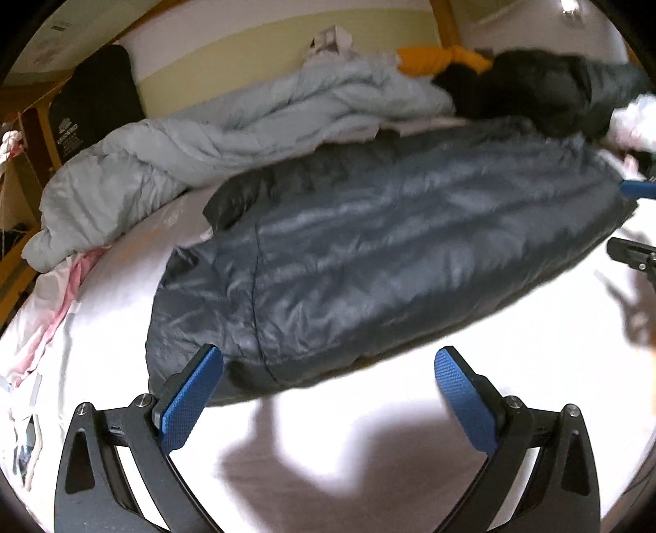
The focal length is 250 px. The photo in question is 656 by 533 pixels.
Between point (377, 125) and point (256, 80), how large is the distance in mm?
570

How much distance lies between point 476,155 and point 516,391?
193mm

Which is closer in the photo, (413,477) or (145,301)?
(413,477)

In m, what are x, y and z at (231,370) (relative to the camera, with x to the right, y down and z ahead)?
(-0.050, 0.051, 0.119)

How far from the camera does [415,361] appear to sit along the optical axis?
12.8 cm

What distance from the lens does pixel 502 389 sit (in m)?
0.095

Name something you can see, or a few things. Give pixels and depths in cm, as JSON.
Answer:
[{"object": "jacket", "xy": [369, 254], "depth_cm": 13.8}]

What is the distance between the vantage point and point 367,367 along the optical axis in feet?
0.439

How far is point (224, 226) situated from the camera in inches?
11.11

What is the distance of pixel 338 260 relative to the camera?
5.57 inches

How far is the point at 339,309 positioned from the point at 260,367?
0.161 ft

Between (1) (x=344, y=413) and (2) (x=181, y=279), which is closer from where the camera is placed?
(1) (x=344, y=413)

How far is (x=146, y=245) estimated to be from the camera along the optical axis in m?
0.424

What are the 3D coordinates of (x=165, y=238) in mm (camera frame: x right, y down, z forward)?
(-313, -71, 418)

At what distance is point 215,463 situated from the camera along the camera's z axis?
10.4 cm

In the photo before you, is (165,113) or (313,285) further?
(165,113)

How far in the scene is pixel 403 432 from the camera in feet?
0.329

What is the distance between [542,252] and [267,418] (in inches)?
7.32
